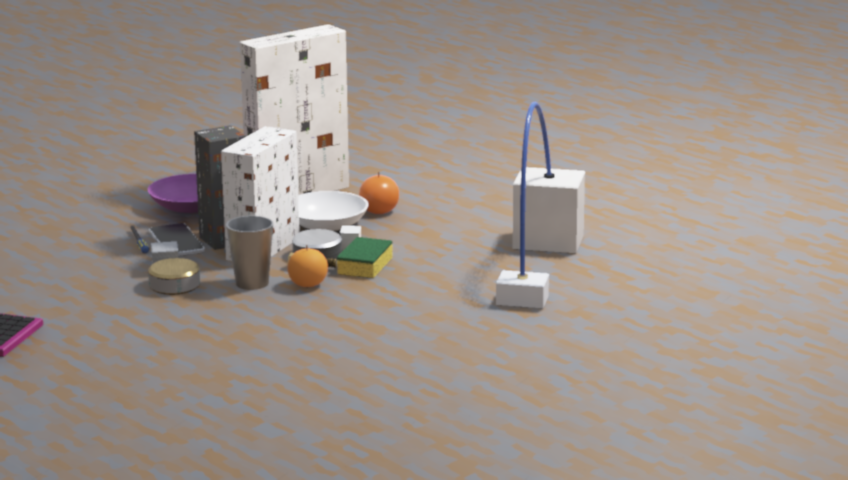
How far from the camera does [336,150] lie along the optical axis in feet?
12.720

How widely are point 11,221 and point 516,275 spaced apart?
3.221 ft

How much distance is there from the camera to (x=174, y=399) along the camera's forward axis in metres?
3.049

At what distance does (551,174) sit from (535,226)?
0.311 ft

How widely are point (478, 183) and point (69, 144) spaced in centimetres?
85.9

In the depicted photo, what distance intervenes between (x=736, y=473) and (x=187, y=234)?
4.084ft

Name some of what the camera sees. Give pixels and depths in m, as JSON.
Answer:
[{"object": "block", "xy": [349, 234], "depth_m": 3.600}, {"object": "sponge", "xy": [364, 257], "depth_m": 3.490}]

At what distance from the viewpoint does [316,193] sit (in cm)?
378.1

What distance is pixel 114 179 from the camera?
3.974 meters

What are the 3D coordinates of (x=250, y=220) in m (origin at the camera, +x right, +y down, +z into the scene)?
(-0.291, -0.033, 3.468)

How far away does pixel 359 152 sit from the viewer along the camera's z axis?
411.4cm

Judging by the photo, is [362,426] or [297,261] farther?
[297,261]

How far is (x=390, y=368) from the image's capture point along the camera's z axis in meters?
3.146

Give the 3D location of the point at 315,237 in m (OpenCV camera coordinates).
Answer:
(-0.187, -0.004, 3.573)

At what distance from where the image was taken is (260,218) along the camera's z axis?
346.4 cm

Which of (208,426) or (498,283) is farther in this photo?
(498,283)

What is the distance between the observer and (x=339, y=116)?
12.660 feet

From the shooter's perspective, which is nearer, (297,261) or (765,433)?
(765,433)
